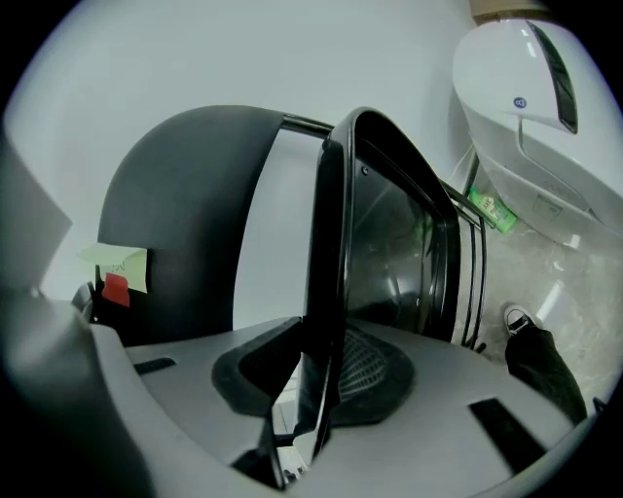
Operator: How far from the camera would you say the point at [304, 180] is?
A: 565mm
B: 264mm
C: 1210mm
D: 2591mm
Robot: B
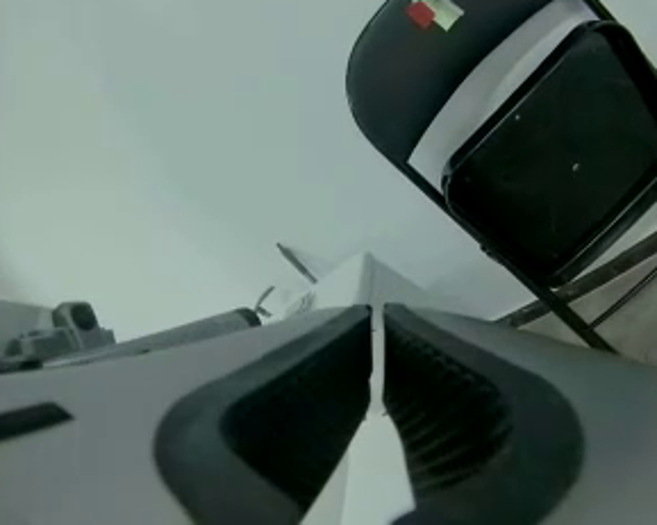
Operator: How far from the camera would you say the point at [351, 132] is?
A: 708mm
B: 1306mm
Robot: A
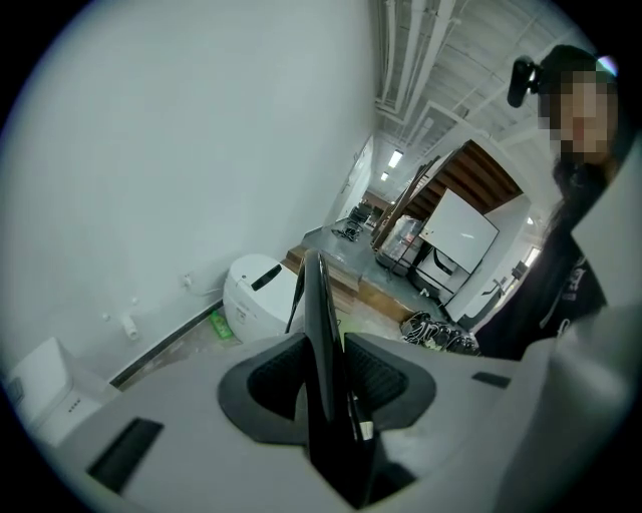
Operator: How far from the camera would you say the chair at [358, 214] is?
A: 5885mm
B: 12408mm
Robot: A
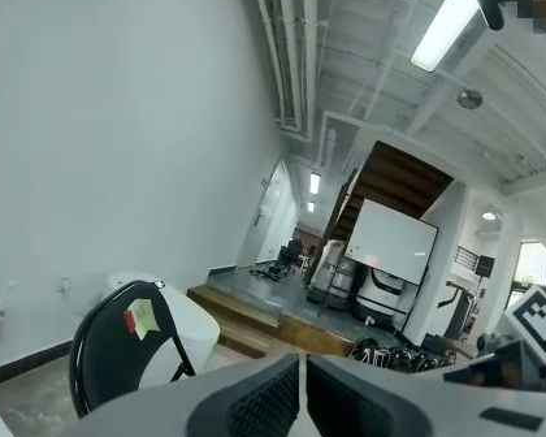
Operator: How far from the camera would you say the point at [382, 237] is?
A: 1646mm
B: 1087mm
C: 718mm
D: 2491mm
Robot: D
